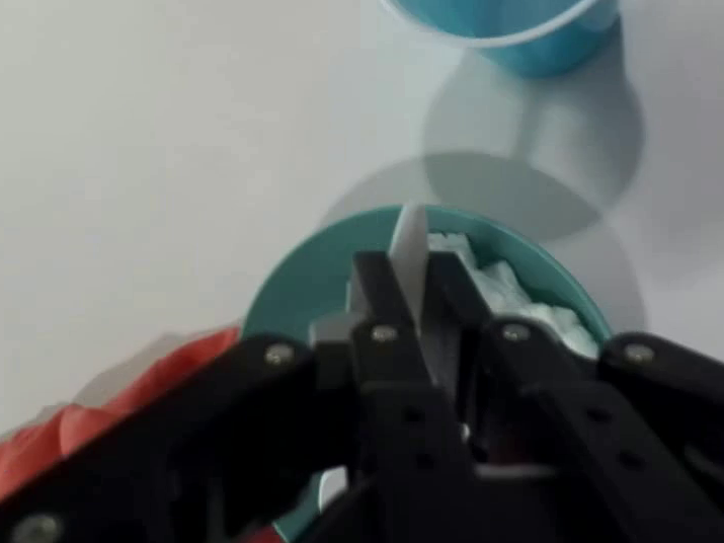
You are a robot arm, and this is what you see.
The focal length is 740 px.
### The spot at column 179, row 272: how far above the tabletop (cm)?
approximately 0.0 cm

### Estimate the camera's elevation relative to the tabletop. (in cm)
approximately 37.5 cm

